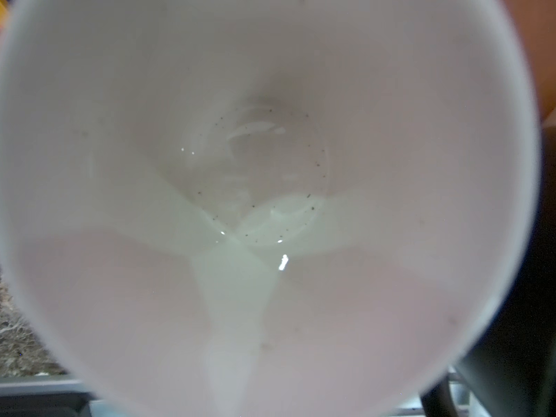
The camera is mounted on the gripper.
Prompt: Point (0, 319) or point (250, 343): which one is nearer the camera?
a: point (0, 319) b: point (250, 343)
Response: b

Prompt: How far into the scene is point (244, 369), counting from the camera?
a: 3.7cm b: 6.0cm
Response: b

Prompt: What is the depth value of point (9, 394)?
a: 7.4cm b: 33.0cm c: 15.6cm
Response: c

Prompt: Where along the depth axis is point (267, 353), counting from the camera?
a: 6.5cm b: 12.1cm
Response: a

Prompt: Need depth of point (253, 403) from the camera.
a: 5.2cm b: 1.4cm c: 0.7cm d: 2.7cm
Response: a

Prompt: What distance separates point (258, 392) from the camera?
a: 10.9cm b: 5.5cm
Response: b

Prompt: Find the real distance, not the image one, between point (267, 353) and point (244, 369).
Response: 0.8cm

